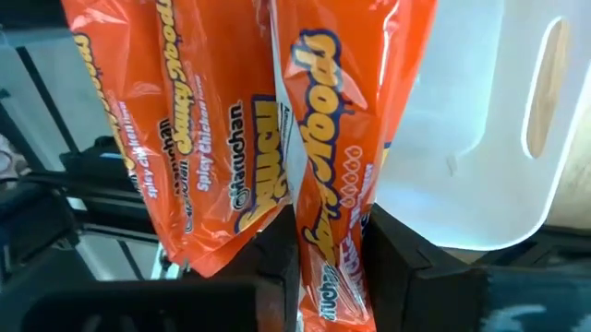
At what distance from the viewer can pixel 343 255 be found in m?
0.08

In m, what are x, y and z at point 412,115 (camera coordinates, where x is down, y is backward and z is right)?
(-0.033, -0.197, 0.073)

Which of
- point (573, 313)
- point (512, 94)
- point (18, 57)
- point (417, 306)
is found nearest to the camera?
point (573, 313)

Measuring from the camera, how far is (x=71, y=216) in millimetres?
334

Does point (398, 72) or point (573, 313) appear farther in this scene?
point (398, 72)

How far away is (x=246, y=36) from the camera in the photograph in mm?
94

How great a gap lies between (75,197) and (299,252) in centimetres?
33.8

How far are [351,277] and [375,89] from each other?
0.165ft

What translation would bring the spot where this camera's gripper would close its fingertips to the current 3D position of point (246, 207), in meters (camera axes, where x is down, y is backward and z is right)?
(-0.003, -0.009, -0.032)

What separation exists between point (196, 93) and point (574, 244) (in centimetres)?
25.1

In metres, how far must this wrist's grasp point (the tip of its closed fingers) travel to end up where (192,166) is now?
0.06

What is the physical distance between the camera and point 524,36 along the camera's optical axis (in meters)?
0.16

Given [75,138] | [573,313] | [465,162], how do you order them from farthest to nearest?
[75,138] > [465,162] > [573,313]

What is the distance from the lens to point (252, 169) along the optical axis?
11.2 cm

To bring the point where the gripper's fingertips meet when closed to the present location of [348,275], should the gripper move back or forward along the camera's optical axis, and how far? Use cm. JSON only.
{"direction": "back", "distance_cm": 2.8}

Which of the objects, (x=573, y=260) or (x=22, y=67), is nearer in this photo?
(x=573, y=260)

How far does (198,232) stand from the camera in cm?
12.5

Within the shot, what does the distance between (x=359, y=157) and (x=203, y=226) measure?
0.08 metres

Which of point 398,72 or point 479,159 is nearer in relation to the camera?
point 398,72

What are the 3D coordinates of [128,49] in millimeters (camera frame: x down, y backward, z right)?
(-42, -107, -62)

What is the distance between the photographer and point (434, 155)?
0.20 metres

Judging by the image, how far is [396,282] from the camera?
0.227 feet

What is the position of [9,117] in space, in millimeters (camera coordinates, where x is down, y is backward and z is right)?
(-247, -1503, -1472)

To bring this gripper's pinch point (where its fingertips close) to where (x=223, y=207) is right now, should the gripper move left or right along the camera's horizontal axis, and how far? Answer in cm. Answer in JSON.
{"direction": "left", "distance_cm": 4.1}

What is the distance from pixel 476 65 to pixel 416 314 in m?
0.16

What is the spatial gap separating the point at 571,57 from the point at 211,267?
0.21 meters

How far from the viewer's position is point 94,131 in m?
1.44
